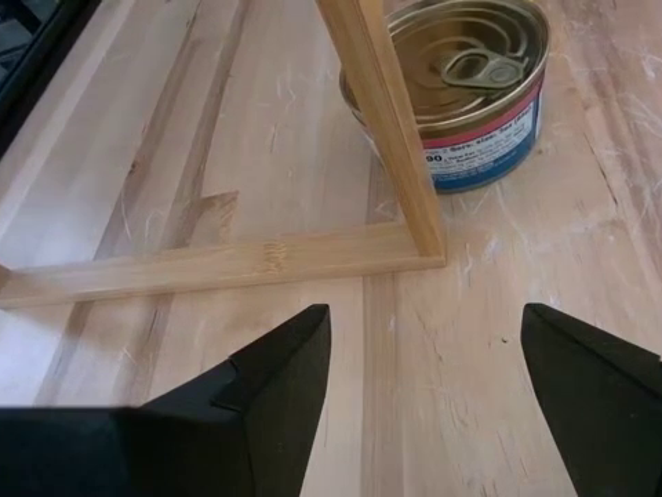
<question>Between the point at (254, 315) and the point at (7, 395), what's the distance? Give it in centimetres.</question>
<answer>13.9 centimetres.</answer>
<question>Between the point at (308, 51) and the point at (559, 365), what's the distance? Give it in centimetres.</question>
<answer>28.5 centimetres.</answer>
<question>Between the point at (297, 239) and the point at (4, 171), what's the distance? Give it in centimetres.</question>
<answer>29.3 centimetres.</answer>
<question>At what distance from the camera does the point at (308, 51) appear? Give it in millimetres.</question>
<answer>311 millimetres.</answer>
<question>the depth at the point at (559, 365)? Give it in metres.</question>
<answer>0.082 metres.</answer>
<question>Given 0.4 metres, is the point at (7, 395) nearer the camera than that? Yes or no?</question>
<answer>Yes.</answer>
